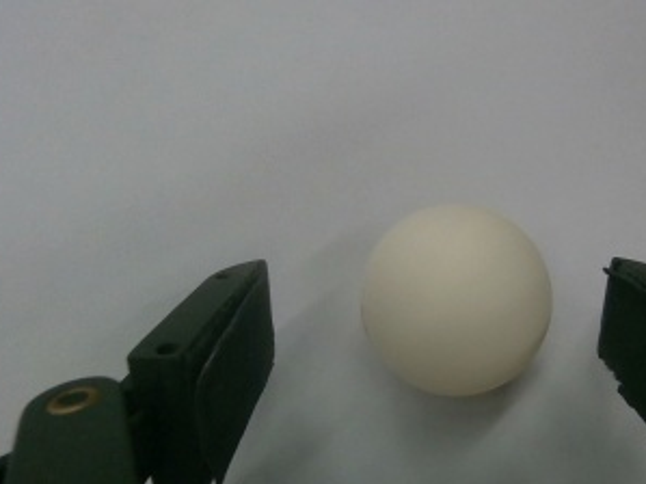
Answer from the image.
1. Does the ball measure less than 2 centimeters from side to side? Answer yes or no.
no
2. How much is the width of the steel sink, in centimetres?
not in the image
